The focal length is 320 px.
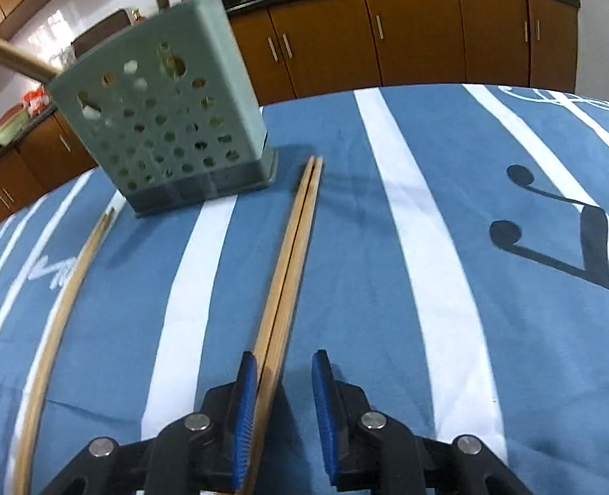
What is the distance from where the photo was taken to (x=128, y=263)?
0.207m

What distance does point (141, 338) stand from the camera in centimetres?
15.7

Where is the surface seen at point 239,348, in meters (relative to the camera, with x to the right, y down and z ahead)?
(-0.030, 0.047, 0.141)

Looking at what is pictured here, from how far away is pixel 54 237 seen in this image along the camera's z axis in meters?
0.285

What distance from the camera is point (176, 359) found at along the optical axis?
144 millimetres

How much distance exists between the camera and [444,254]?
0.152 m

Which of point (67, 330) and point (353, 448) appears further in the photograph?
point (67, 330)

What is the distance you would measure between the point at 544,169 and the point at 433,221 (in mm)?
118

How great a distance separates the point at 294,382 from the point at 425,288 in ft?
0.241

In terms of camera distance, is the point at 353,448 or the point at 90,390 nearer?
the point at 353,448

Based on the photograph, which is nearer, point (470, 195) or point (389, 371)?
point (389, 371)

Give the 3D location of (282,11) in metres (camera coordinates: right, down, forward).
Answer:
(-0.065, -0.928, 0.985)

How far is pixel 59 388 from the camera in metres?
0.143

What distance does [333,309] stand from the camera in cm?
14.5

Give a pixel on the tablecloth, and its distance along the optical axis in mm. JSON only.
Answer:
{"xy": [518, 360], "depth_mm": 106}

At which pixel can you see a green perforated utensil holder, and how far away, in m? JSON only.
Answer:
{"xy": [166, 132], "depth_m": 0.191}

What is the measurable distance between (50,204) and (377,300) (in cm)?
47.6

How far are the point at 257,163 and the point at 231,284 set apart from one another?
0.091 meters

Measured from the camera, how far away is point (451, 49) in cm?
108.2
